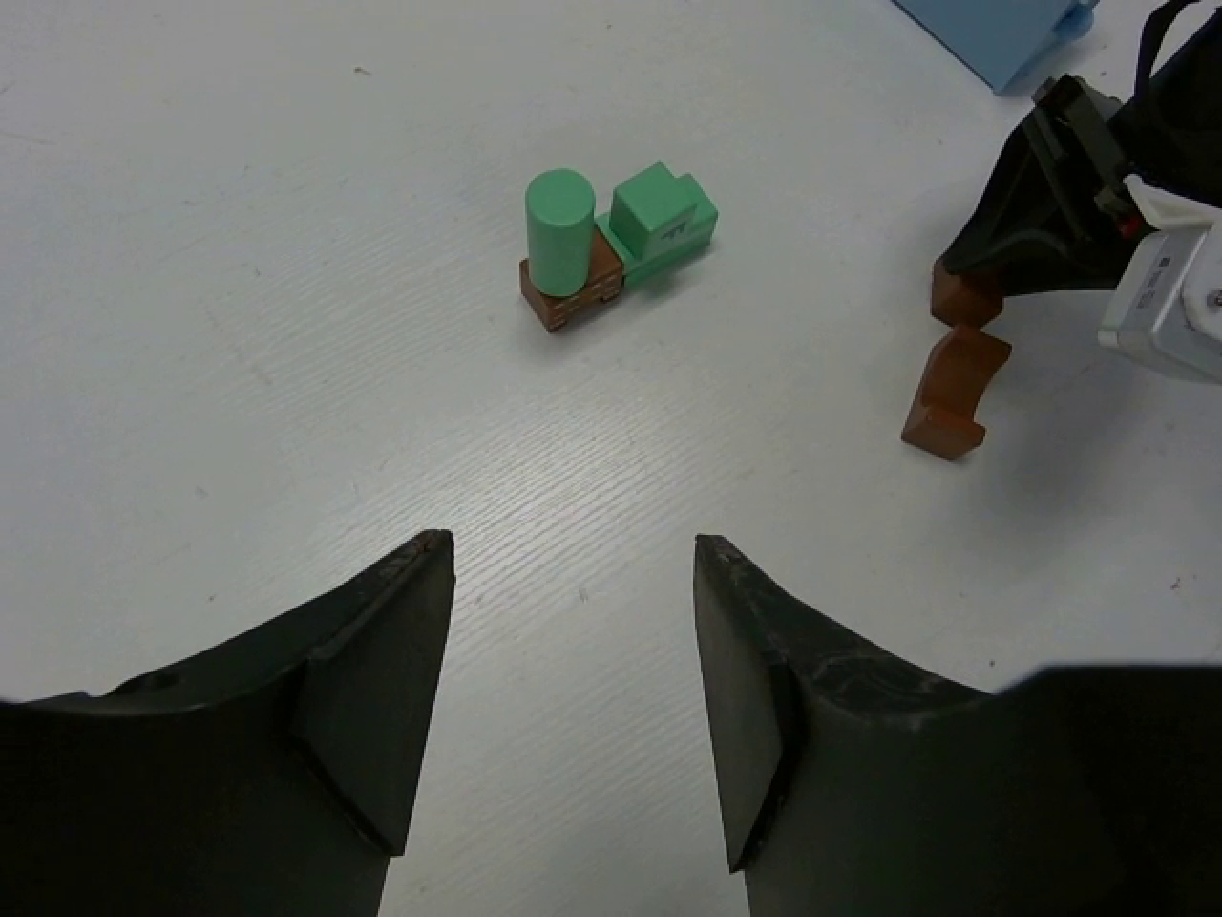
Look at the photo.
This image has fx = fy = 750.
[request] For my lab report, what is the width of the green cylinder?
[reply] 0.03m
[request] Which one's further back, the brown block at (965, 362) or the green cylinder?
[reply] the brown block
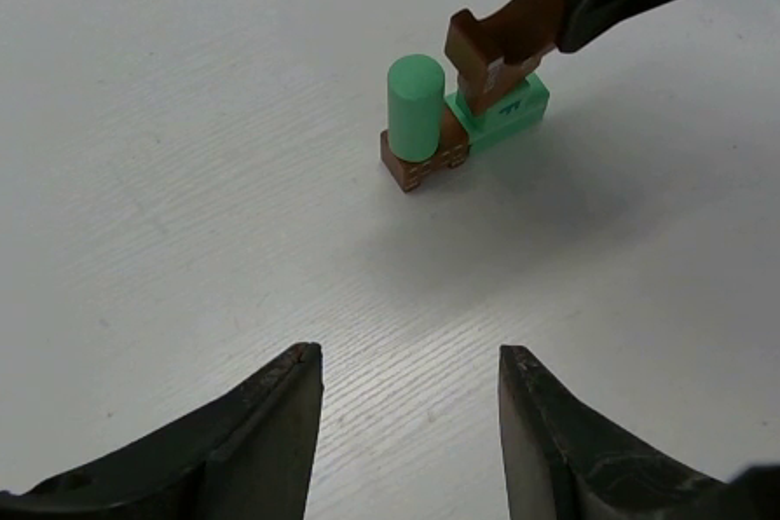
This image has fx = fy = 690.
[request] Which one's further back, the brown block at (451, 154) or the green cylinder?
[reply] the brown block
